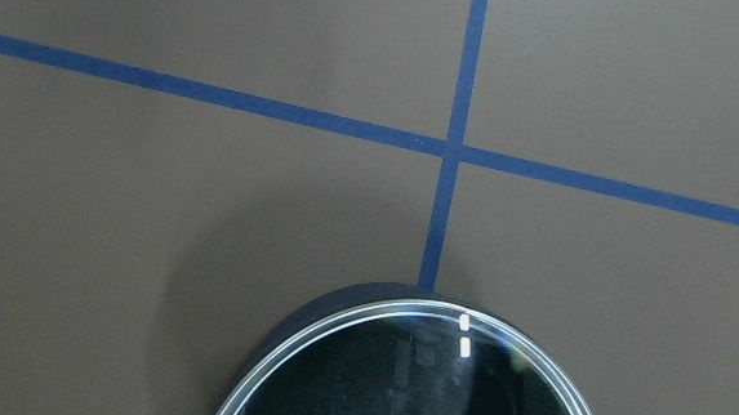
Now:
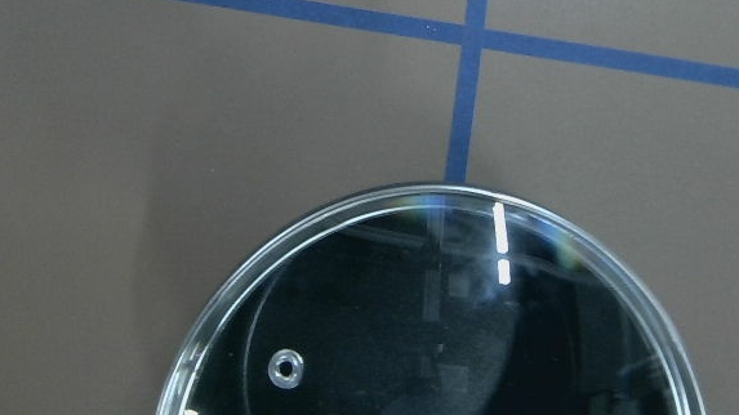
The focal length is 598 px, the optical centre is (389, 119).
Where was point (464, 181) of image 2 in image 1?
[437, 278]
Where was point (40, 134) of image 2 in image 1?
[79, 210]
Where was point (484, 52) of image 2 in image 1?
[461, 165]
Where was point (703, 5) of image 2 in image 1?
[641, 138]
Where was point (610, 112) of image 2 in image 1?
[560, 222]
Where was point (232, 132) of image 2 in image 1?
[245, 219]
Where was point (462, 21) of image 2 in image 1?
[444, 137]
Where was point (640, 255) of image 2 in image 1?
[576, 344]
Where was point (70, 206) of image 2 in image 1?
[99, 275]
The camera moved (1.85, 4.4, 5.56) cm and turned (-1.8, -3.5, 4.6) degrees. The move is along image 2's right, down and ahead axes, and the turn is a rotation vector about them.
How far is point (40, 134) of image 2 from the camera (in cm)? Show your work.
Same point in image 1: (79, 210)
Lens distortion: small
Corrected for the turn = (79, 210) rotated by (1.8, 3.5, -4.6) degrees = (132, 211)
Disparity in x = 132 - 40 = 92 px
Pixels from centre = 132 - 389 = -257 px
Depth = (focal length * move right - pixels from centre * move ahead) / disparity = (598 * 1.85 - (-257) * 5.56) / 92 = (1106.3 - (-1428.92)) / 92 = 2535.22 / 92 = 27.6 cm
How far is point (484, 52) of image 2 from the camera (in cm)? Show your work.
Same point in image 1: (461, 165)
Lens distortion: small
Corrected for the turn = (461, 165) rotated by (1.8, 3.5, -4.6) degrees = (501, 139)
Disparity in y = 139 - 52 = 87 px
Pixels from centre = 139 - 119 = 20 px
Depth = (focal length * move down - pixels from centre * move ahead) / disparity = (598 * 4.4 - 20 * 5.56) / 87 = (2631.2 - 111.2) / 87 = 2520 / 87 = 29.0 cm
